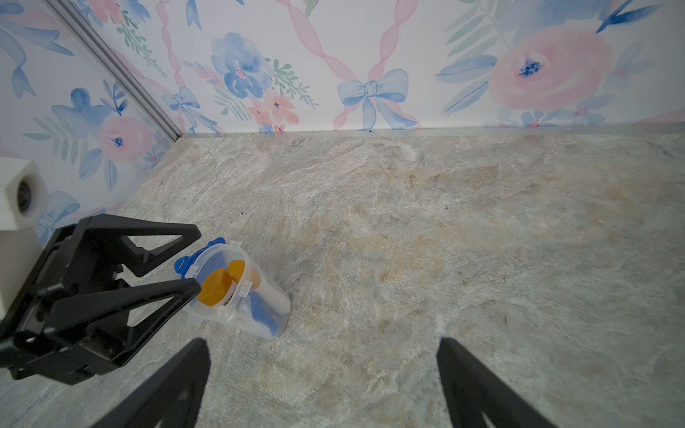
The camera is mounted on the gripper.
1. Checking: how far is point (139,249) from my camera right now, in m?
0.232
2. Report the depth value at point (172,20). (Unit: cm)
51.6
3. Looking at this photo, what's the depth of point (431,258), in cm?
35.4
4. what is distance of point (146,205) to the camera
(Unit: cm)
62.4
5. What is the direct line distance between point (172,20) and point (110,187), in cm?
46.3
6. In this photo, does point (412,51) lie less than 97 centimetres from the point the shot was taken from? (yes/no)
yes
